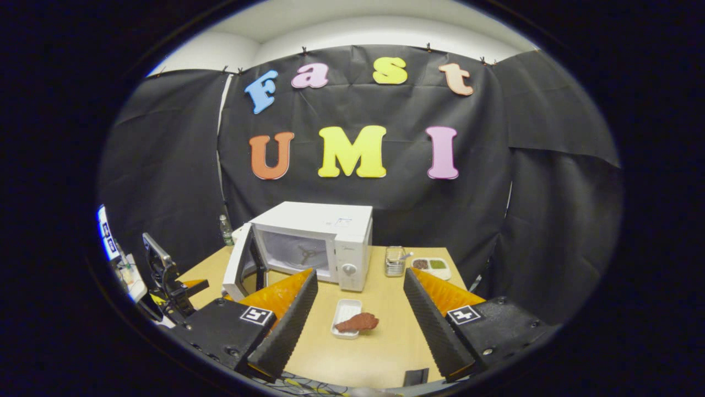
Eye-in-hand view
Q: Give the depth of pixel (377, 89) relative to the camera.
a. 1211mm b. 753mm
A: b
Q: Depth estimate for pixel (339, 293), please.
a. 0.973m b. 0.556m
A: b
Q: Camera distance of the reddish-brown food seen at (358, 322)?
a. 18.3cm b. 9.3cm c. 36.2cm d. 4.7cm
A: c
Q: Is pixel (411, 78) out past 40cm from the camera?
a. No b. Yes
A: b
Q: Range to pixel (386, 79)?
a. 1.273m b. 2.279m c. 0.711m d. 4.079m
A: c
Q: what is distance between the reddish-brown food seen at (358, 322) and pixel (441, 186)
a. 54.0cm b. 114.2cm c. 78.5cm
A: c
